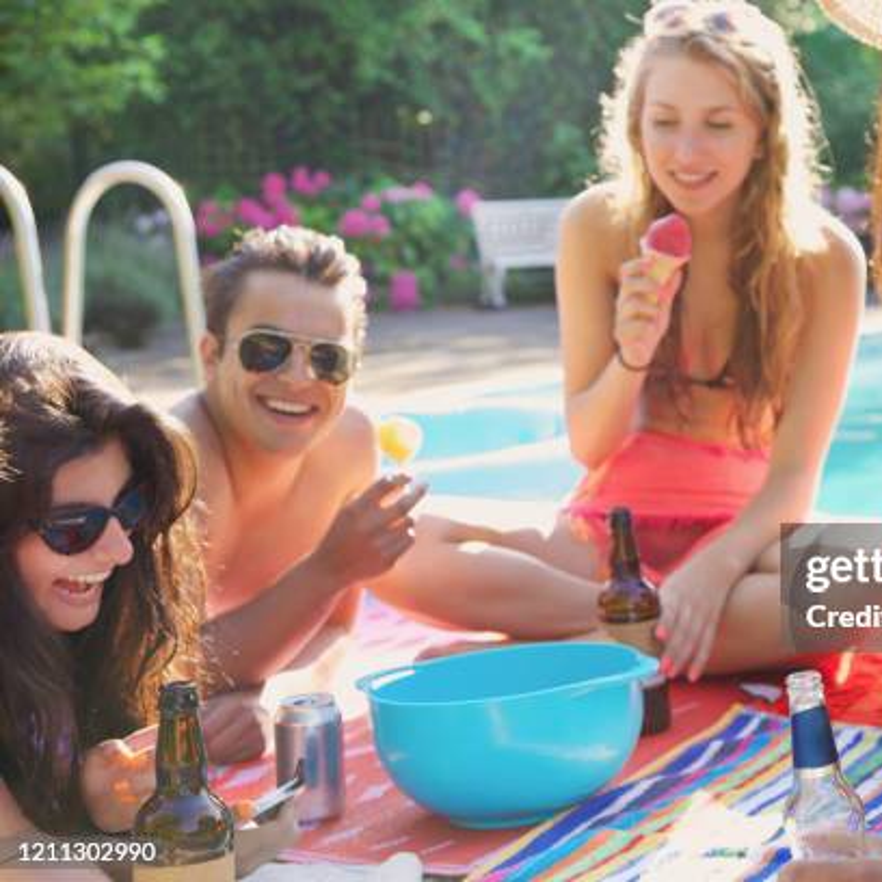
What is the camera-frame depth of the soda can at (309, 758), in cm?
309.2
